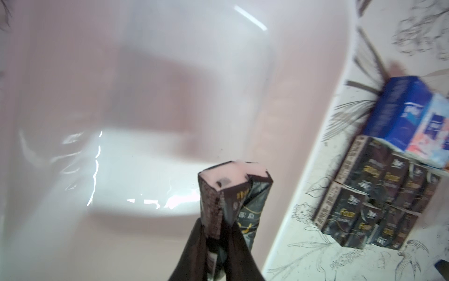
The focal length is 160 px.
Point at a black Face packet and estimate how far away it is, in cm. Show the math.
Pixel: (371, 213)
Endpoints: (353, 247), (374, 206)
Size in pixels = √((374 - 353)² + (247 - 206)²) = 46 px
Real size ≈ 6.1 cm
Distance from the camera = focal length × real size / size in pixels = 160 × 6.1 / 46 = 21.2 cm
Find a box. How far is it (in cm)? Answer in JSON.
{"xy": [393, 123], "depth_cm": 18.1}
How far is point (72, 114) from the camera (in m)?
0.122
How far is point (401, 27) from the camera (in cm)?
18.3
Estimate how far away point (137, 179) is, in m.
0.144
